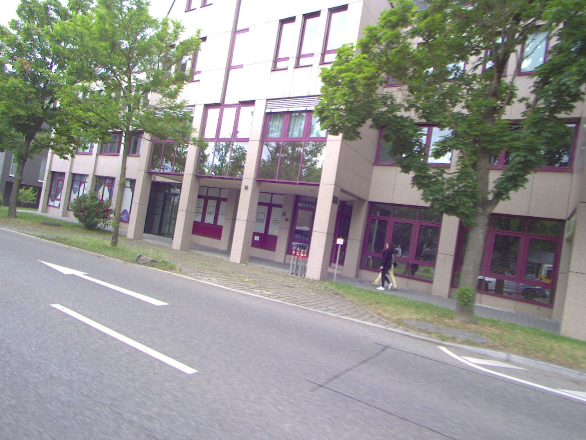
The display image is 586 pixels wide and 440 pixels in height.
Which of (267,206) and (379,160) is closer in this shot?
(379,160)

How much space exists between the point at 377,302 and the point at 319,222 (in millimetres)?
4376

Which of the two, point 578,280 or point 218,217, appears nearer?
point 578,280

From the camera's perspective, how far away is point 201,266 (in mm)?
12009

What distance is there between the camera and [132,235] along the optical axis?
1905 cm

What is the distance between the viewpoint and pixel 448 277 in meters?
13.5

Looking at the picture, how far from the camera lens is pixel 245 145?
51.1 ft

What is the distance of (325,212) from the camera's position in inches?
511

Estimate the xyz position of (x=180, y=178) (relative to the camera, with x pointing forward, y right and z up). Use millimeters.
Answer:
(19532, -6104, 2159)

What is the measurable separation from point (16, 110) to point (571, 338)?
2108cm

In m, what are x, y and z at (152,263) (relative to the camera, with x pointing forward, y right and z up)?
(10.37, -4.07, -1.20)

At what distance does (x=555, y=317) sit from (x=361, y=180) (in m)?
7.97

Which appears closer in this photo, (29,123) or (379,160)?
(379,160)

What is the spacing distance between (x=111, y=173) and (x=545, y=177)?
26.3 meters

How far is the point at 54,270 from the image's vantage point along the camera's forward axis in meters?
7.68

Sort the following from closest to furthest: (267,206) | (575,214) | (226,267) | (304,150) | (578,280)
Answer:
1. (578,280)
2. (575,214)
3. (226,267)
4. (304,150)
5. (267,206)

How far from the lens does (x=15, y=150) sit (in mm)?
19429

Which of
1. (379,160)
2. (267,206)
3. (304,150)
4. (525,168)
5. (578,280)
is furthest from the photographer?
(267,206)

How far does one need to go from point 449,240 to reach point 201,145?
397 inches

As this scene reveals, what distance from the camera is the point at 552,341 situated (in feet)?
23.3

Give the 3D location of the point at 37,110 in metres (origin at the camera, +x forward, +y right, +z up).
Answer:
(17.00, -11.97, 4.92)

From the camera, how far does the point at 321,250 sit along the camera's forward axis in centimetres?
1289

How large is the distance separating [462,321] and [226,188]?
1523 centimetres
